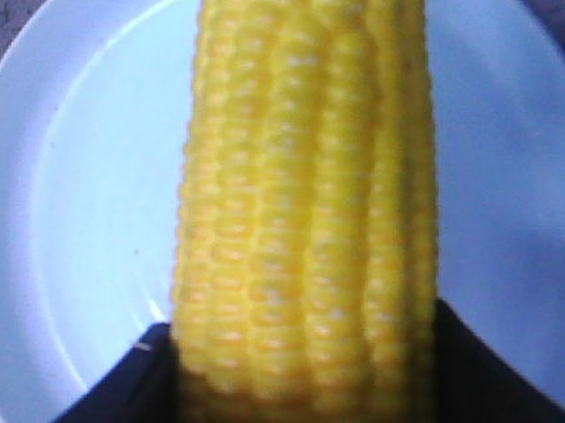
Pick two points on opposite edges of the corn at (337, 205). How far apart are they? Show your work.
True size ≈ 4.1 cm
Edge pixels: (180, 206), (433, 205)
Size in pixels = √((433 - 180)² + (206 - 205)²) = 253 px
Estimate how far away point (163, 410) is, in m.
0.09
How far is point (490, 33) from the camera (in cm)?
16.9
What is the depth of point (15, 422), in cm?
18.5
